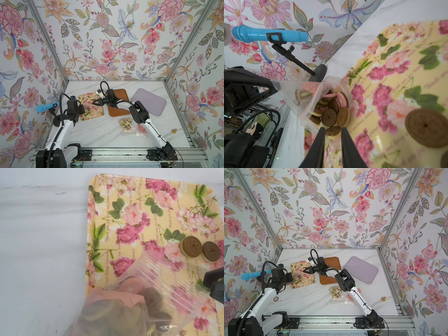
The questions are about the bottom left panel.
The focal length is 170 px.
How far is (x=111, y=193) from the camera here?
0.271m

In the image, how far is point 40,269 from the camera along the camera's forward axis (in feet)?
0.729

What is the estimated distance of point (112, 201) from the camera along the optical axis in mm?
266

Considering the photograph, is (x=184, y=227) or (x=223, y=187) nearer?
(x=184, y=227)

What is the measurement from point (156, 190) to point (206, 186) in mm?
86

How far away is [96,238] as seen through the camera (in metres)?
0.242

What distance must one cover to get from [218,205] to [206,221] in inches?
1.18

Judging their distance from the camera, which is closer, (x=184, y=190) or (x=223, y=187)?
(x=184, y=190)

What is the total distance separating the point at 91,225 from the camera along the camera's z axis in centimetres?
23.8

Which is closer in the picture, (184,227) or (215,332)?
(215,332)

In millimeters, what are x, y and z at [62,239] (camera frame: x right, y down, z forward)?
(-66, -16, 239)

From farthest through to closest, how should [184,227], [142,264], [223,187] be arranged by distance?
1. [223,187]
2. [184,227]
3. [142,264]

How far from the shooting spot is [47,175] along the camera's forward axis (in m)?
0.274

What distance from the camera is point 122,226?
0.252 m

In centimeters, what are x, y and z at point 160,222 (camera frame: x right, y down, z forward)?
(7.5, -4.2, 26.2)

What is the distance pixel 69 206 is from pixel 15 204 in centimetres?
7.2

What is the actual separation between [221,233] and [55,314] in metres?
0.262

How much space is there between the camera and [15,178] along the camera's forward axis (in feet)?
0.872

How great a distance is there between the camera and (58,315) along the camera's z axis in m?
0.205

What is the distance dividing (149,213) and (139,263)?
3.22 inches

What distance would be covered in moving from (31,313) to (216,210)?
302 millimetres

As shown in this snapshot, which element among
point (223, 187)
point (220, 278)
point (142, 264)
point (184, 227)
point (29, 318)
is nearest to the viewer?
point (220, 278)

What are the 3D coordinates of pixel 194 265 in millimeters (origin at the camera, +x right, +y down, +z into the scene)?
(121, 19, 241)
